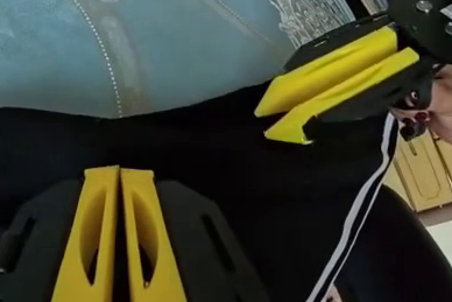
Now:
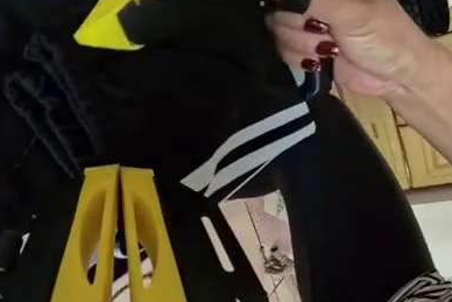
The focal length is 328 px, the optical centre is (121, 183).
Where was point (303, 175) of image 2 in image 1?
[359, 279]
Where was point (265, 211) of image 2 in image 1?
hidden
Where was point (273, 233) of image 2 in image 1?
hidden
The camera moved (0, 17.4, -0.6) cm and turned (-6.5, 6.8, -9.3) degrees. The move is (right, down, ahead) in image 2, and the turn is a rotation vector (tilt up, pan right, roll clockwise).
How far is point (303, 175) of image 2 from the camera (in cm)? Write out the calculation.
In image 1: (359, 279)
Lens distortion: too large to triangulate
Depth by eye ≈ 50.8 cm
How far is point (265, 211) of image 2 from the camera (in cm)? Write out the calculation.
In image 1: hidden, so can't triangulate
Depth by eye ≈ 137.6 cm
